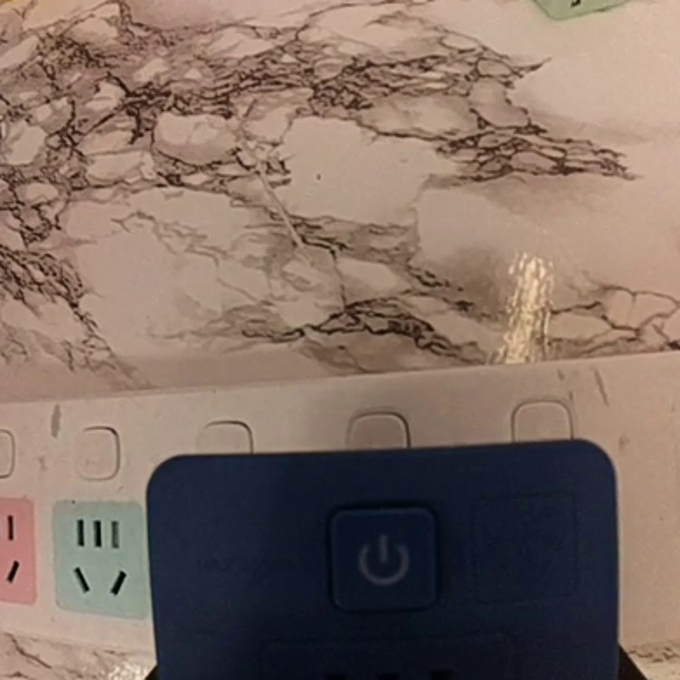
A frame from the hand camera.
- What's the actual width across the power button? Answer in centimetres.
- It's about 1.2 cm across.
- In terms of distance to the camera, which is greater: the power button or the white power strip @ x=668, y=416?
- The white power strip, by depth.
